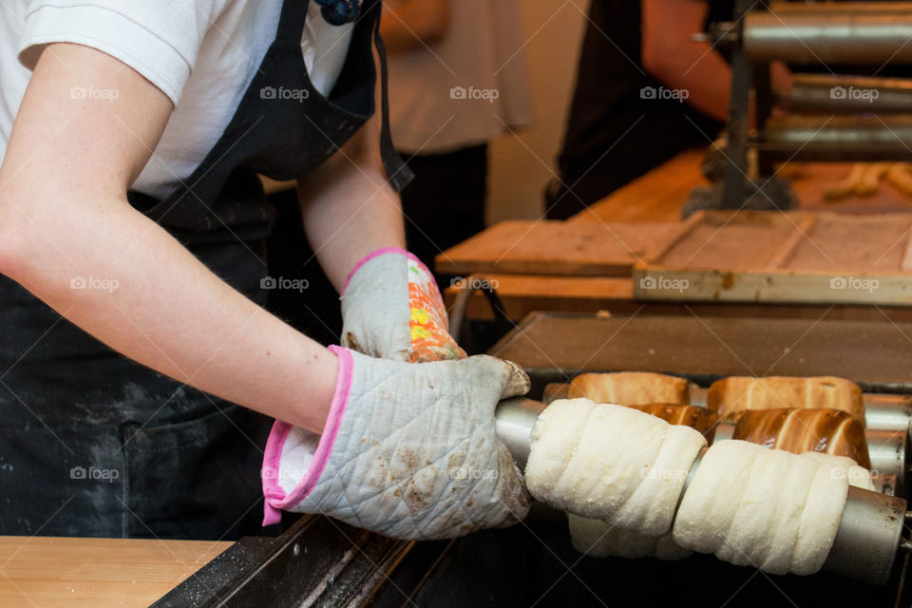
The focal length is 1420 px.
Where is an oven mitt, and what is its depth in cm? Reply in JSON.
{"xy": [403, 449], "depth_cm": 105.5}
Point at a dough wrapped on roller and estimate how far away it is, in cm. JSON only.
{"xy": [764, 506], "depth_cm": 103.7}
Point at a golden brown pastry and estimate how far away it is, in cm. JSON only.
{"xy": [786, 395], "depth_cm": 132.5}
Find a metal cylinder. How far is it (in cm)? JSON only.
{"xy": [867, 537], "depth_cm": 102.5}
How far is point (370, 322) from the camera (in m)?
1.30
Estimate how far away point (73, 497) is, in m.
1.31
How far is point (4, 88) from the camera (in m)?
1.16
